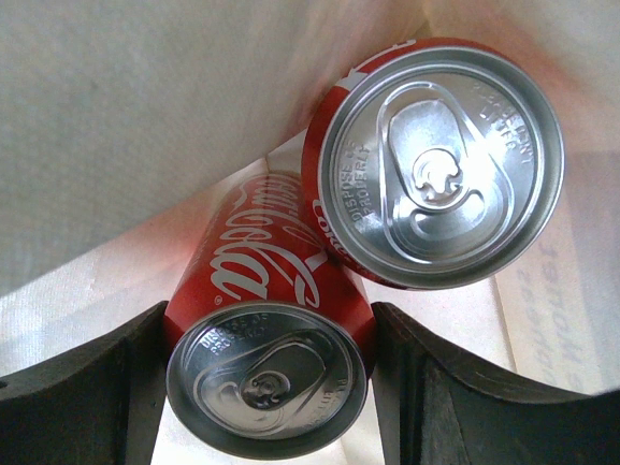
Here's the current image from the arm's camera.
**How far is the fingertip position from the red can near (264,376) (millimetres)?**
I estimate 41 millimetres.

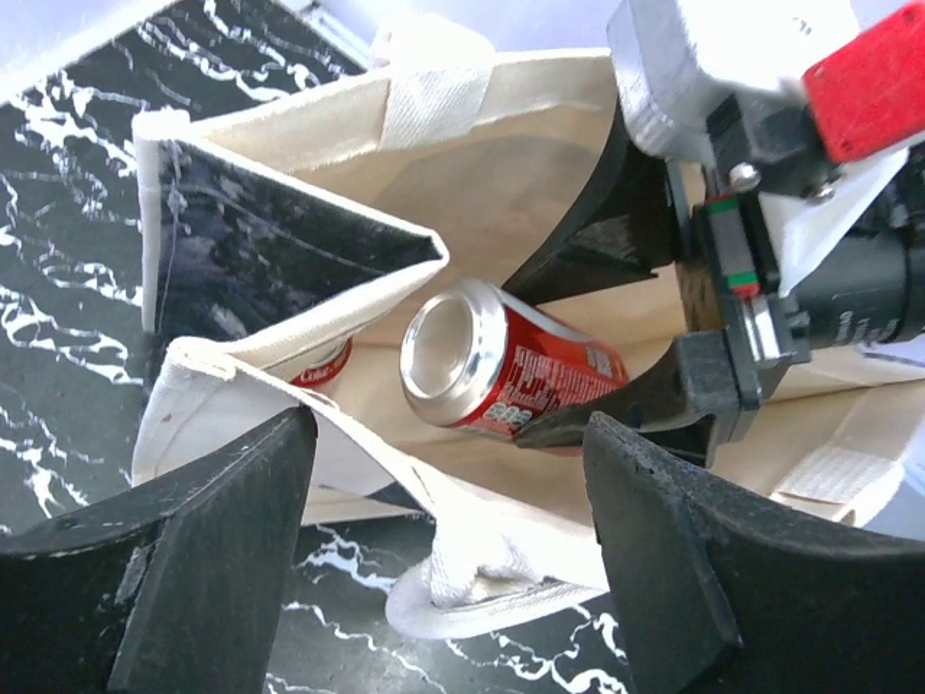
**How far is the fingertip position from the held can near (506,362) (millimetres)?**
I estimate 78 millimetres.

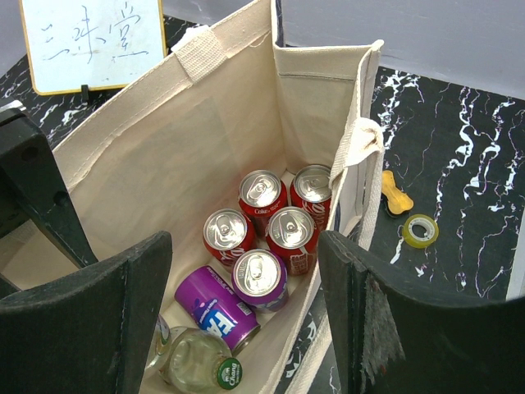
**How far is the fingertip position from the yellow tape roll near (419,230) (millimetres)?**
I estimate 406 millimetres.

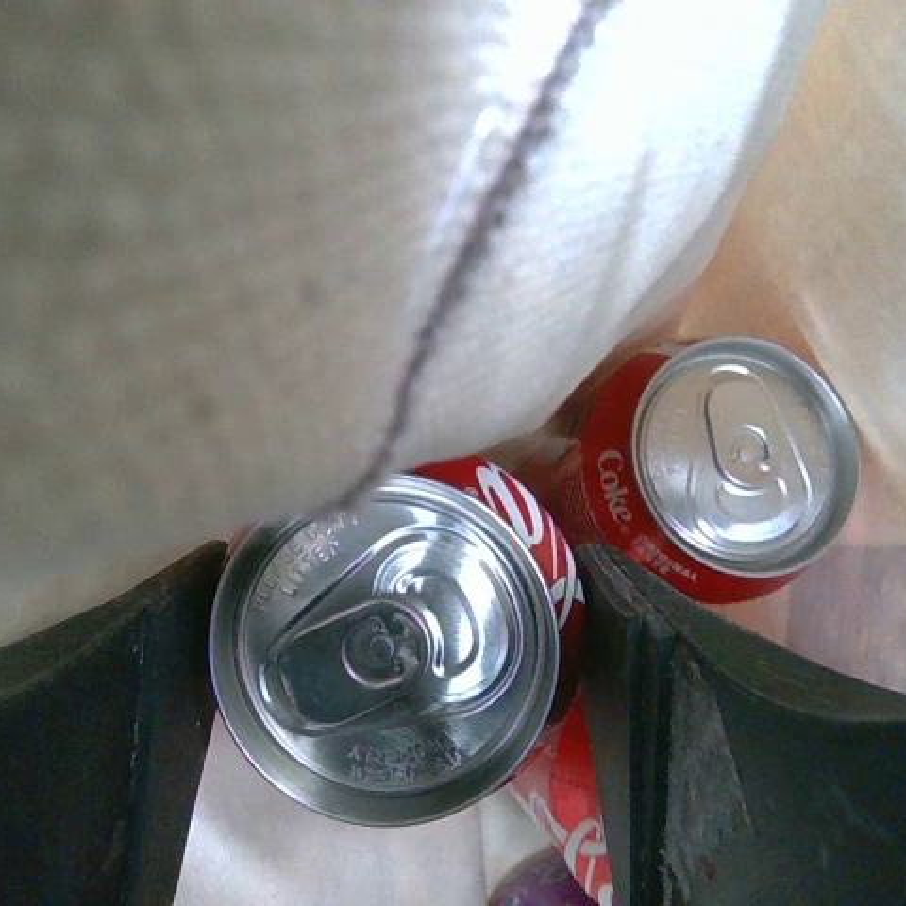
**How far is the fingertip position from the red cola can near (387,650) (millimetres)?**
I estimate 38 millimetres.

